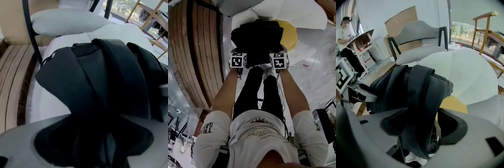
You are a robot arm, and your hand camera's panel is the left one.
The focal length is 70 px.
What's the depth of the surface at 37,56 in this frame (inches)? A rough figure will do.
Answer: About 12 inches from the camera.
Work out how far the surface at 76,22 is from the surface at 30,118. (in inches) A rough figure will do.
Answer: Roughly 25 inches.
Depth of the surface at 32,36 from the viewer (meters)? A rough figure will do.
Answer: It's roughly 0.22 meters from the lens.
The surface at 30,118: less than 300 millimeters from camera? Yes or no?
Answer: No.
